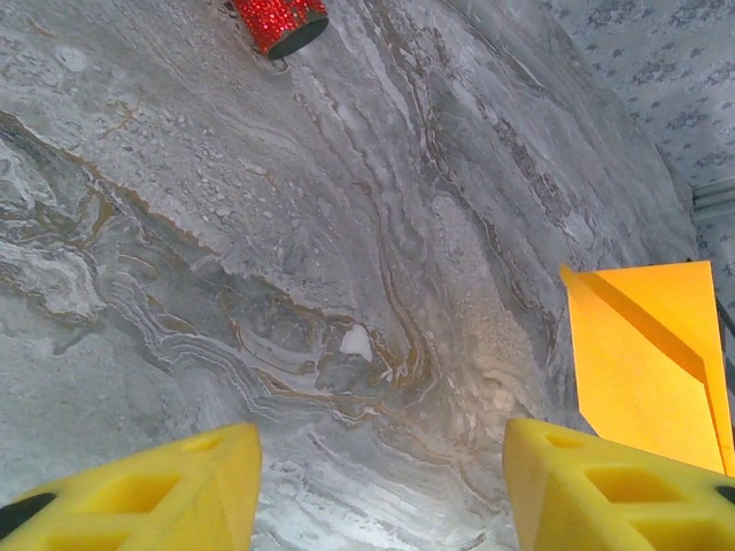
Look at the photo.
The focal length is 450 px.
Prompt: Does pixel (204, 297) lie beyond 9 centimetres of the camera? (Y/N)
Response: Y

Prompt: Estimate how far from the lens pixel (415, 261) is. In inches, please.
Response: 11.2 inches

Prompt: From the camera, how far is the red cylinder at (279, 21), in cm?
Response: 21.1 centimetres

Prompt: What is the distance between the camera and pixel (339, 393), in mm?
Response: 232 millimetres

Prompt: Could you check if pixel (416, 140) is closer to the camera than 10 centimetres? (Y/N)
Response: N

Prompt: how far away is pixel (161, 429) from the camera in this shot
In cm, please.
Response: 17.7 centimetres

